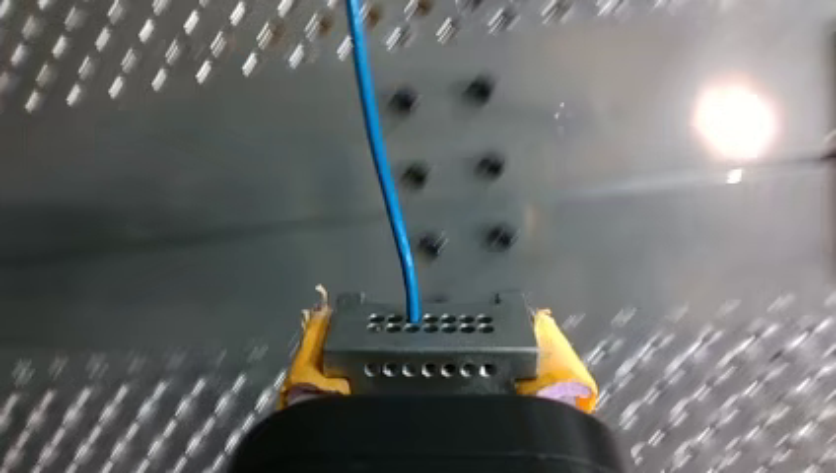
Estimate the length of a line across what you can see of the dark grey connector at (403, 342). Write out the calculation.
Real size ≈ 4.0 cm
Endpoints: (324, 342), (535, 342)
Size in the image = 535 - 324 = 211 px
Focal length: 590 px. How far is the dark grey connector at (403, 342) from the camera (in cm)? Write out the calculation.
Depth = focal length × real size / size in the image = 590 × 4.0 / 211 = 11.2 cm
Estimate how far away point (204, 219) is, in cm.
25.7
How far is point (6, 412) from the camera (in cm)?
29.3
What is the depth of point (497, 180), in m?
0.237
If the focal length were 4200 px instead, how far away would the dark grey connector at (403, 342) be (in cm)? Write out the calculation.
Depth = focal length × real size / size in the image = 4200 × 4.0 / 211 = 79.6 cm
